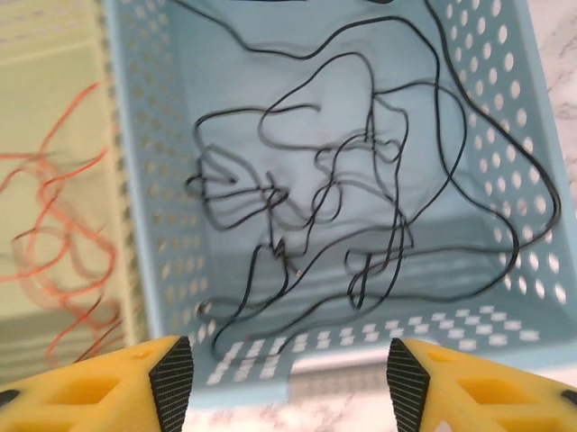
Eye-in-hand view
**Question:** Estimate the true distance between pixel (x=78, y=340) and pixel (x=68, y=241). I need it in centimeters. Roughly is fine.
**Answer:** Roughly 8 cm

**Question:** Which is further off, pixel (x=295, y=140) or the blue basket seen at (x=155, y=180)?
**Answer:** Pixel (x=295, y=140)

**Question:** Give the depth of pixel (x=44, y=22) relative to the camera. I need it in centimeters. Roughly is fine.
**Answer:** Roughly 26 cm

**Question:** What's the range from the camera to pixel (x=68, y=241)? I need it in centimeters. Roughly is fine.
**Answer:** Roughly 28 cm

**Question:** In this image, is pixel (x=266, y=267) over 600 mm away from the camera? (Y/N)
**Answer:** N

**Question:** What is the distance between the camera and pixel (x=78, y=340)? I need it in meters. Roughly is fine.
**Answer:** Roughly 0.27 m

